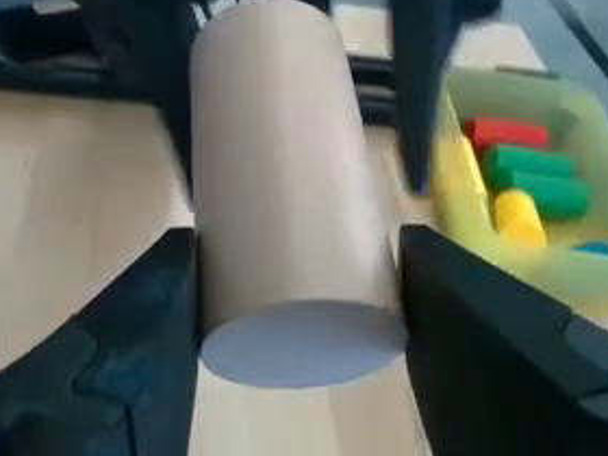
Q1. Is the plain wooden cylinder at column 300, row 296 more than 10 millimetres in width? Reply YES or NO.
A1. YES

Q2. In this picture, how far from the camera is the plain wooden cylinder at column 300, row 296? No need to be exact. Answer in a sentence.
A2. In camera coordinates, the plain wooden cylinder at column 300, row 296 has a depth of 9 centimetres.

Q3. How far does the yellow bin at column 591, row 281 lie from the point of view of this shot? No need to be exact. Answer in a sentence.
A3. From the viewpoint of this photo, the yellow bin at column 591, row 281 is 44 centimetres away.

